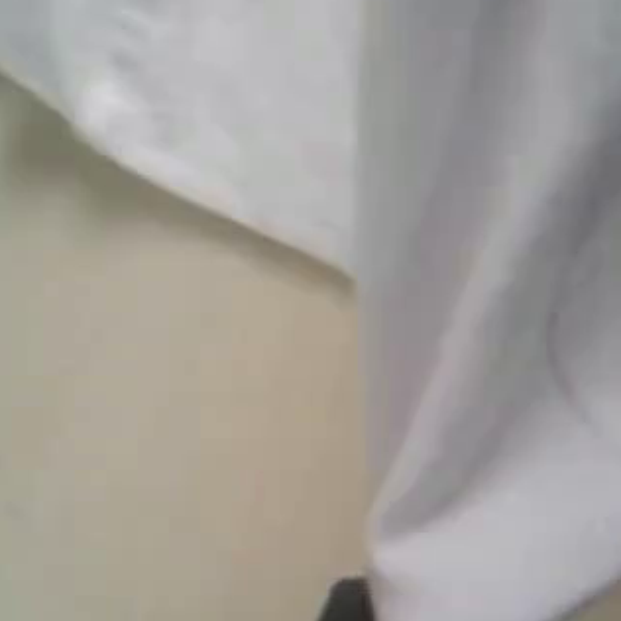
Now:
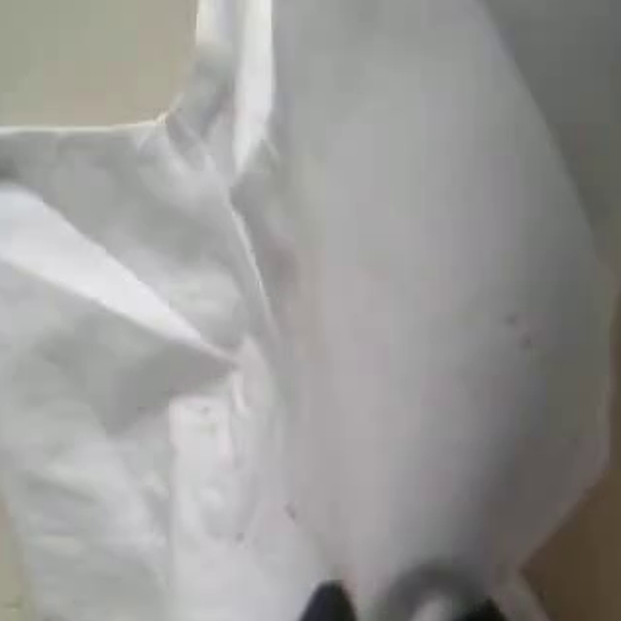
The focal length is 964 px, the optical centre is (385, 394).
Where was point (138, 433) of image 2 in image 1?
out of view
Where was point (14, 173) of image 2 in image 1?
out of view
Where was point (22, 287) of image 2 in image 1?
out of view
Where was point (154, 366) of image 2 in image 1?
out of view
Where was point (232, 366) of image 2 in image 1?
out of view
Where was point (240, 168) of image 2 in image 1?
out of view
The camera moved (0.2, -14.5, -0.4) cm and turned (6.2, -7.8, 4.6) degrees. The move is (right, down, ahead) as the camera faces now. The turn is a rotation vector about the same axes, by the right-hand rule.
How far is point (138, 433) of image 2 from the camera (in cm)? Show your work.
In image 1: out of view, so can't triangulate
Depth ~ 32.7 cm
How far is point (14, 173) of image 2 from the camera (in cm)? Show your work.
In image 1: out of view, so can't triangulate
Depth ~ 32.9 cm
